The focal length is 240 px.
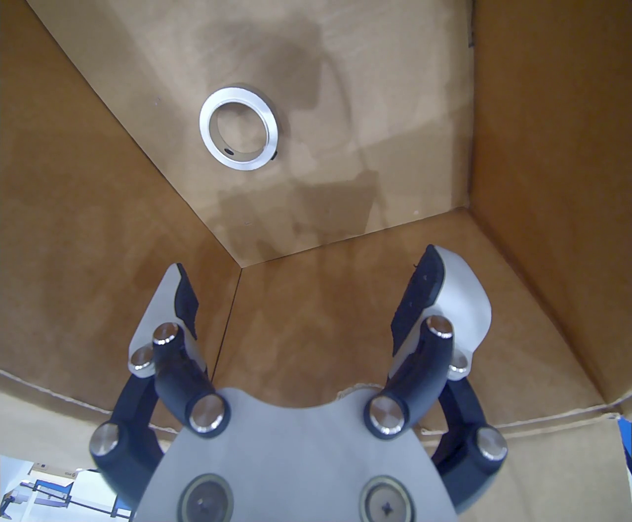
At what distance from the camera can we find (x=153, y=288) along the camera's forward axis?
0.499 feet

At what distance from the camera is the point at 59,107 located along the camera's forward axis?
12.0 cm

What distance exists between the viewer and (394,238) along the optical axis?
0.197 metres

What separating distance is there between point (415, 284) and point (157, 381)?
99 mm

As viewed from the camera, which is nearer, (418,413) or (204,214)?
(418,413)

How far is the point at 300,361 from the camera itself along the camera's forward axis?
15.8 centimetres

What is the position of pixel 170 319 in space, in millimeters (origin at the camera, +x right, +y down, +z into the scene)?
(-52, 26, 90)

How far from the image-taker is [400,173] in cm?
17.1

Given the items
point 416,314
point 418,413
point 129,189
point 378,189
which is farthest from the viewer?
point 378,189

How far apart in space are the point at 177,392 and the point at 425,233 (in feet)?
0.623

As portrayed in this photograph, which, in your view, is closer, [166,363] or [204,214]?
[166,363]

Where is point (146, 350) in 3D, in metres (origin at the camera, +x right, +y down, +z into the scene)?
(-0.056, 0.035, 0.082)

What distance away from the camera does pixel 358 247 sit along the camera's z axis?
206 millimetres

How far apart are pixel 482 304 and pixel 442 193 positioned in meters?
0.127

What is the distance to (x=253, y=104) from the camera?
0.439 ft

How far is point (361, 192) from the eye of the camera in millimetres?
183

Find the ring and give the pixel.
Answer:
(241, 129)
